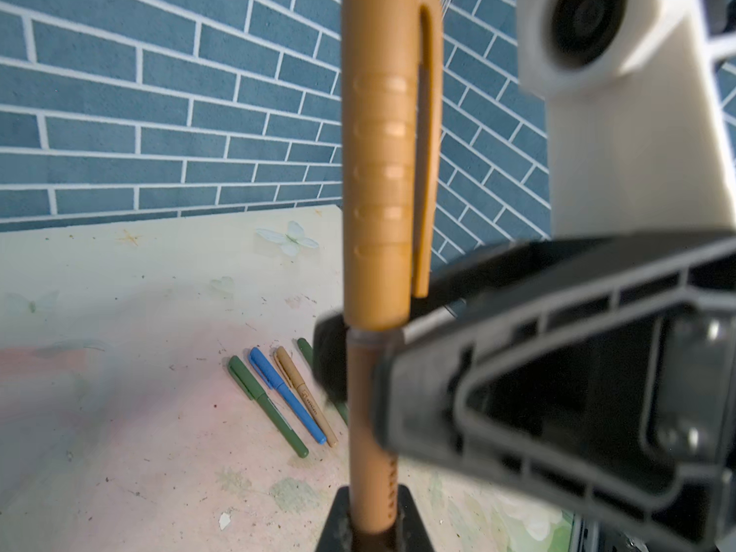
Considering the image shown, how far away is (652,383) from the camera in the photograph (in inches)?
2.96

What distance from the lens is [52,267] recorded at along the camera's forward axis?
0.38m

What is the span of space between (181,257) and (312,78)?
337mm

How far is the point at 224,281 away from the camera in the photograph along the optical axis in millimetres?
473

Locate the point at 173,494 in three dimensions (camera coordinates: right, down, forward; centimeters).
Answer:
(-16.6, 17.5, 27.2)

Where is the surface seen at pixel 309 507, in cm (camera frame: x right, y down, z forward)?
(-5.7, 21.2, 30.9)

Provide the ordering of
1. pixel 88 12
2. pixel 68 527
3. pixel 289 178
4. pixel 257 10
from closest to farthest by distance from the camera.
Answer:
1. pixel 68 527
2. pixel 88 12
3. pixel 257 10
4. pixel 289 178

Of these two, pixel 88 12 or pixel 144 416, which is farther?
pixel 88 12

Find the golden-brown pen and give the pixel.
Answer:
[373,435]

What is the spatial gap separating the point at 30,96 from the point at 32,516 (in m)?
0.36

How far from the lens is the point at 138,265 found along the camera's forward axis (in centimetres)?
42.9

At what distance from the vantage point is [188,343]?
37.9 cm

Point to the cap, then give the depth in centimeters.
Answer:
(381,164), 5.6 centimeters

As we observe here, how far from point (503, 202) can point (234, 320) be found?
1.710ft

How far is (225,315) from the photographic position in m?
0.43

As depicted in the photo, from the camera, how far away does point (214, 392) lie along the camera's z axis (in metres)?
0.35

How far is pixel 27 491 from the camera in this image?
0.777 ft

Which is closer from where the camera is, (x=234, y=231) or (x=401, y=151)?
(x=401, y=151)

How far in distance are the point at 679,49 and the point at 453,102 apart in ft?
2.15
